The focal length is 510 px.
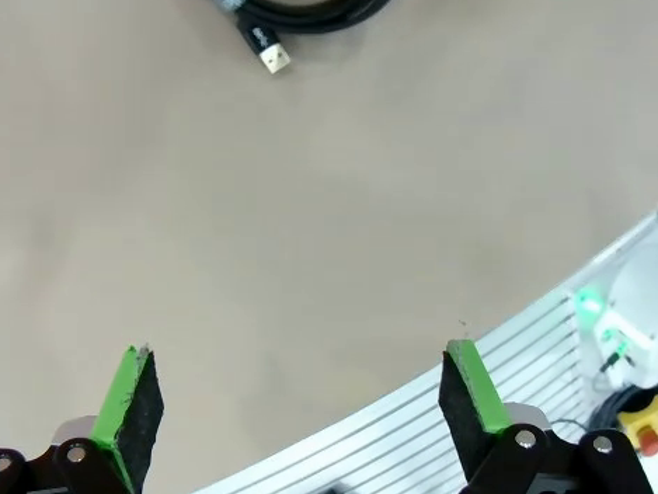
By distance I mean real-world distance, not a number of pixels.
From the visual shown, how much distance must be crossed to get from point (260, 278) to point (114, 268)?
0.284 feet

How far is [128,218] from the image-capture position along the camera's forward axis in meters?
0.267

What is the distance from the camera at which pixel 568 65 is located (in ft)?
1.054

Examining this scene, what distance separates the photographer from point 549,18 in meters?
0.305

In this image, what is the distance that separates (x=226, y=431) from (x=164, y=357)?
0.245 feet

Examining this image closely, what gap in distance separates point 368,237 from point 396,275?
0.035 m

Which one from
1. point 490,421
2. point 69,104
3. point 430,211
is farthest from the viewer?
point 430,211

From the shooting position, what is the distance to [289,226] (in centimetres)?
29.8

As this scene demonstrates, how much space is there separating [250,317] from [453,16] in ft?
0.739

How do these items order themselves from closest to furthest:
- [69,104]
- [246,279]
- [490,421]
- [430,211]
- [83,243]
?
[490,421]
[69,104]
[83,243]
[246,279]
[430,211]

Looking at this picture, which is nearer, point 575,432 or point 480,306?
point 480,306

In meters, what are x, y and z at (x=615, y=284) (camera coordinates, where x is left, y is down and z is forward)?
(-0.378, 0.052, 0.599)

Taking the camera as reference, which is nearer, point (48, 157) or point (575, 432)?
point (48, 157)

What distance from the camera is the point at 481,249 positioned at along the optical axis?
1.136ft

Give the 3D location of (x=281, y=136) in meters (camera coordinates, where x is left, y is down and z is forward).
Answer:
(0.026, -0.061, 0.278)

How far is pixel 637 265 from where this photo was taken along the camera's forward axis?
590 mm

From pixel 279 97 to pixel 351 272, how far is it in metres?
0.117

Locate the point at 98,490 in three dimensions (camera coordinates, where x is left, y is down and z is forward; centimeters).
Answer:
(4.2, 4.6, 8.1)

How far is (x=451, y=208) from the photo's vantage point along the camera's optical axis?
0.327m

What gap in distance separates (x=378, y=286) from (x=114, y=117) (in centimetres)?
19.2

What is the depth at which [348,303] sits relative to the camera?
0.327 meters

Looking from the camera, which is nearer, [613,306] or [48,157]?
[48,157]

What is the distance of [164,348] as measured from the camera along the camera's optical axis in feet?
0.980
